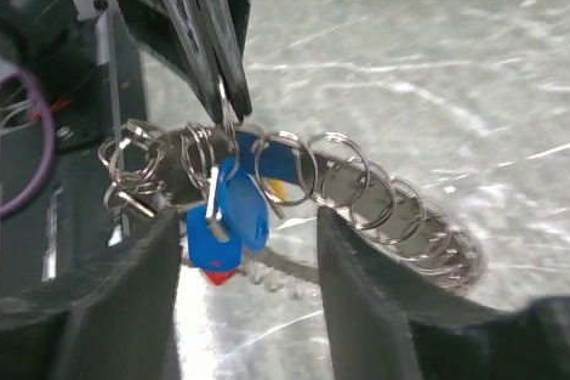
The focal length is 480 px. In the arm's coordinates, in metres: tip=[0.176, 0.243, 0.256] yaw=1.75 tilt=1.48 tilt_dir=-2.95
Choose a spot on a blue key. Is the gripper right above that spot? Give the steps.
Blue key: at (243, 205)
Going straight down, the gripper lands at: (248, 222)
Gap right in the image ≈ -0.001 m
Gap up in the image ≈ 0.005 m
Image right, in the arm's axes = (cos(yaw), sin(yaw)) = (cos(1.75), sin(1.75)) = (-0.178, 0.984)
Image up, in the arm's axes = (-sin(yaw), cos(yaw)) = (-0.984, -0.178)
Move = gap right · image right + gap up · image up = -0.001 · (-0.178, 0.984) + 0.005 · (-0.984, -0.178) = (-0.005, -0.002) m
New position = tip + move = (0.176, 0.243) + (-0.005, -0.002) = (0.171, 0.241) m
Distance to move = √((-0.005)² + (-0.002)²) = 0.005 m
Lined up (within 0.02 m)? 0.005 < 0.02, so yes
